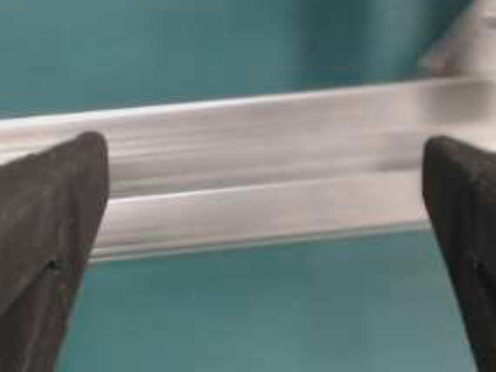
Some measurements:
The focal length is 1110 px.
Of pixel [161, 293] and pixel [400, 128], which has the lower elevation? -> pixel [161, 293]
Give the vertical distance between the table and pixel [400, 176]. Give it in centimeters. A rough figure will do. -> about 3 centimeters
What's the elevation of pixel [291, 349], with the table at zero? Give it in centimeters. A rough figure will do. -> about 0 centimeters
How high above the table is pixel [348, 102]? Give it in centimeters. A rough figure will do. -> about 3 centimeters
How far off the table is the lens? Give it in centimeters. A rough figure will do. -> about 26 centimeters
